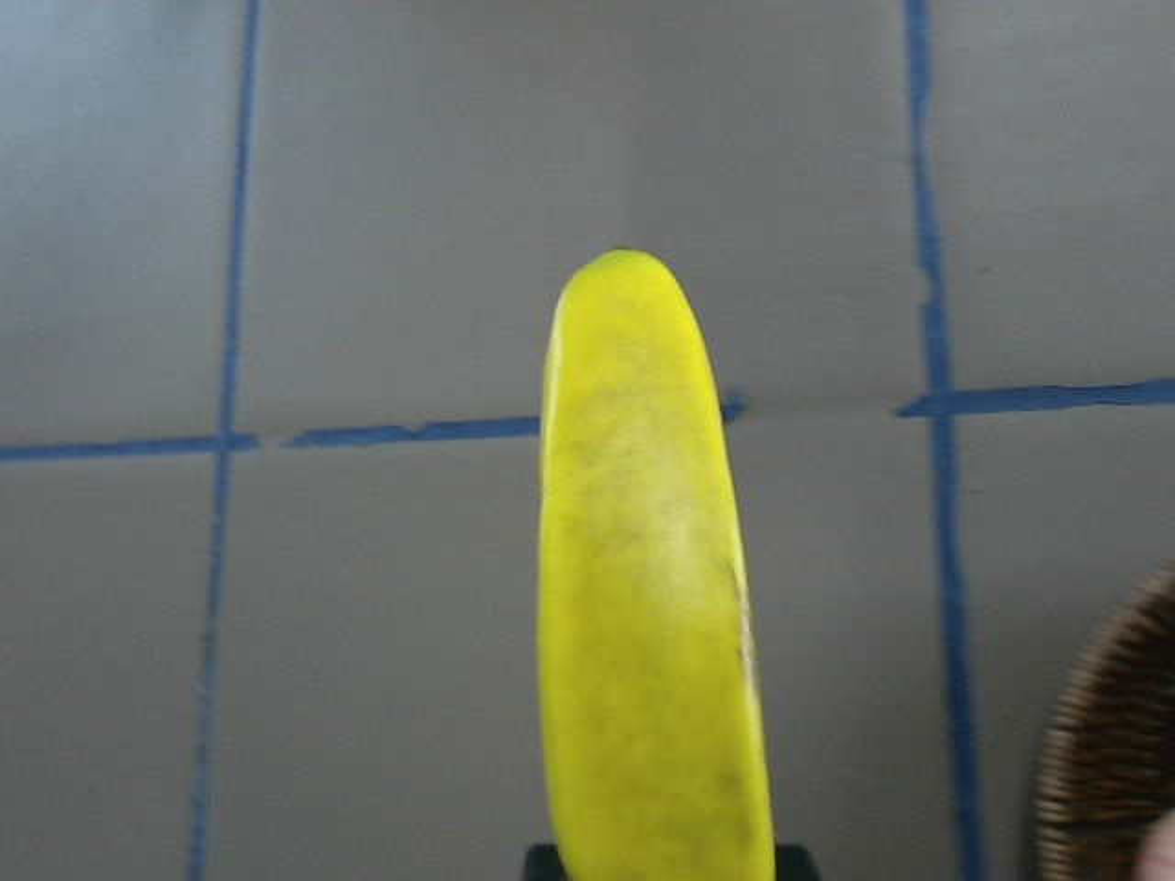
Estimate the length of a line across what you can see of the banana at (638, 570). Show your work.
Real span ~ 3.2 cm
Edge pixels: (541, 580), (742, 560)
Span in the image = sqrt((742 - 541)**2 + (580 - 560)**2) = 202 px
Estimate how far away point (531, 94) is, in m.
0.466
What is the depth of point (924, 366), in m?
0.369
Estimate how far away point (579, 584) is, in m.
0.131
